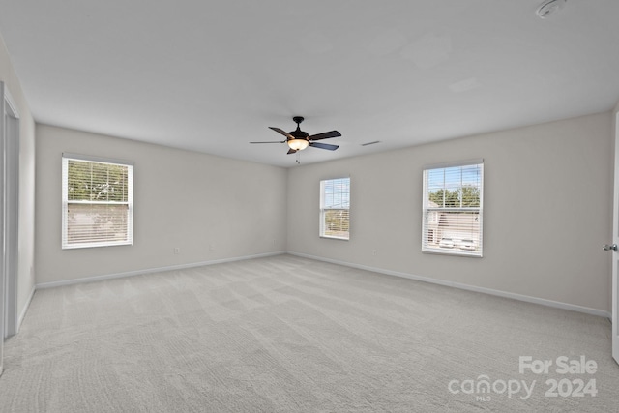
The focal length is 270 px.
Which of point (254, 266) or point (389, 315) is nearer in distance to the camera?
point (389, 315)

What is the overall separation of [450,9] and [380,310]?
10.3 feet

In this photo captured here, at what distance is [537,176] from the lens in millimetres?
3873

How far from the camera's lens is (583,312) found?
3.51 meters

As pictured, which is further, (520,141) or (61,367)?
(520,141)

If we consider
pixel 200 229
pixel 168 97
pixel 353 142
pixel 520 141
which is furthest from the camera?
pixel 200 229

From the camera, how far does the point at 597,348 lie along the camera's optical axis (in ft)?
8.50

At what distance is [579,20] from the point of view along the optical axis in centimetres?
180

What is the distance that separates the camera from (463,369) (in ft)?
7.30

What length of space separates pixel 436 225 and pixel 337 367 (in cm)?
354

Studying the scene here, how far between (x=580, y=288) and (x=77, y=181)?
7540 mm

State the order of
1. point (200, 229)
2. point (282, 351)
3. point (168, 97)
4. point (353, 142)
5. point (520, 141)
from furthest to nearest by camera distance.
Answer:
point (200, 229)
point (353, 142)
point (520, 141)
point (168, 97)
point (282, 351)

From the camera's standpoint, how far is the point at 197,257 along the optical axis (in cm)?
600

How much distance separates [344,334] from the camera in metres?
2.84

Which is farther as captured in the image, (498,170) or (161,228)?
(161,228)

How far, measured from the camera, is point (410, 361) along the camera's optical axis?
2344mm

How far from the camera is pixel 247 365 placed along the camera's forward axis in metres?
2.26

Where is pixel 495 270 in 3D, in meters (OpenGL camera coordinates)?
(2.87, -0.98, -4.22)

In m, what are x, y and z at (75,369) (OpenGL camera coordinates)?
(-1.84, -1.29, -2.15)

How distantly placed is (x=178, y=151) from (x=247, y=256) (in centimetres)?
294

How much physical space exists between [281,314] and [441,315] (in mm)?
1967

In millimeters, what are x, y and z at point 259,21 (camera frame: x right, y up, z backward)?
(-338, 1253, -1856)

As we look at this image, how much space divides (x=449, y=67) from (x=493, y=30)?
0.49 metres
